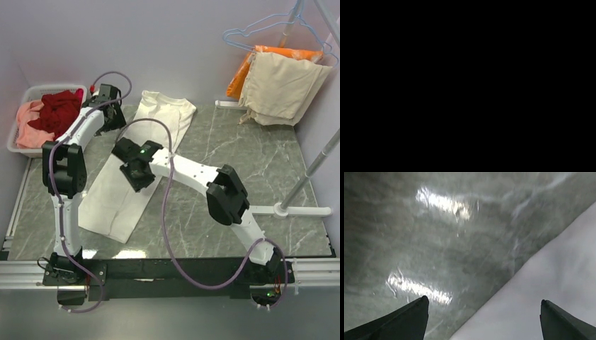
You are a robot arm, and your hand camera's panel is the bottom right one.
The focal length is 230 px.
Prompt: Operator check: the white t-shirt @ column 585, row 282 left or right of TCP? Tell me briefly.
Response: Relative to the end effector, the white t-shirt @ column 585, row 282 falls on the right.

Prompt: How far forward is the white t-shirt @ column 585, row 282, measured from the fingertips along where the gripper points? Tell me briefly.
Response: The approach-axis offset between the TCP and the white t-shirt @ column 585, row 282 is 6.0 centimetres.

